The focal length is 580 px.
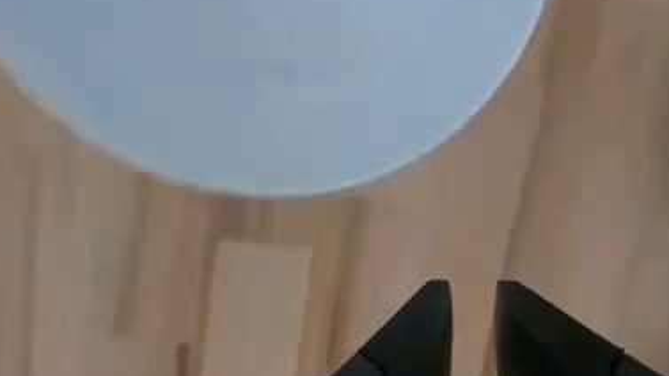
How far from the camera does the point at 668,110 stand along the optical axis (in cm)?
25.7

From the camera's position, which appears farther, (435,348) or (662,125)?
(662,125)

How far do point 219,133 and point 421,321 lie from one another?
0.11 metres

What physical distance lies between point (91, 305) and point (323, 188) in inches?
5.84

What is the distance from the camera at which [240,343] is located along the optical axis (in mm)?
271

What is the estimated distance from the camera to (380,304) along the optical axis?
270mm

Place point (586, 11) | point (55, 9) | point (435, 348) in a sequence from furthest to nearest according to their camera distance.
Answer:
point (586, 11)
point (55, 9)
point (435, 348)

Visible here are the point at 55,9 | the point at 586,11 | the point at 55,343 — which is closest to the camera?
the point at 55,9

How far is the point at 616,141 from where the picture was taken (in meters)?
0.26

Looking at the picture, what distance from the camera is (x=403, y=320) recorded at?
85 millimetres

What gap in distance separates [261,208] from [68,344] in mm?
103

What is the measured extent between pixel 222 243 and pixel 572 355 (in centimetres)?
20.8

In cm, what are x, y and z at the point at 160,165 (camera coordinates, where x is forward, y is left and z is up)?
(16.3, 4.5, 0.6)

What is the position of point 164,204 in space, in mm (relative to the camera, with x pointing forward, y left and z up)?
(256, 70, -7)

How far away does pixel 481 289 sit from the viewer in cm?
27.2

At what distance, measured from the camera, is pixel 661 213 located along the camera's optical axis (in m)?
0.27

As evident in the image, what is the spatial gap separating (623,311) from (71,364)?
0.869 feet

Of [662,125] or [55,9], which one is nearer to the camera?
[55,9]

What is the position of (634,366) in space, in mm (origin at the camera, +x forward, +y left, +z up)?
(65, -37, -22)

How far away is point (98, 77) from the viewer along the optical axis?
0.17 metres

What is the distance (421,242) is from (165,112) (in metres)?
0.13

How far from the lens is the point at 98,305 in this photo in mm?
265

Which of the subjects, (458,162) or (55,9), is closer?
(55,9)
